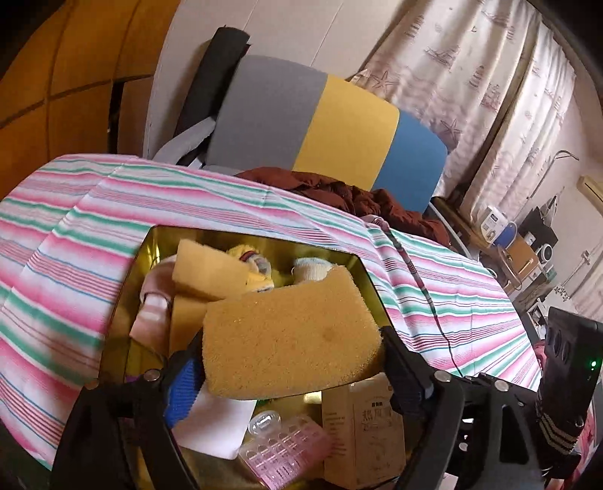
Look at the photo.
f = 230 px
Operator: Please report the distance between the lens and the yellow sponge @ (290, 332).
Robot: 9.7 centimeters.
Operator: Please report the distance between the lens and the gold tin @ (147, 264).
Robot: 21.2 centimeters.
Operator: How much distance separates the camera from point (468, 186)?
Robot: 110.8 centimeters.
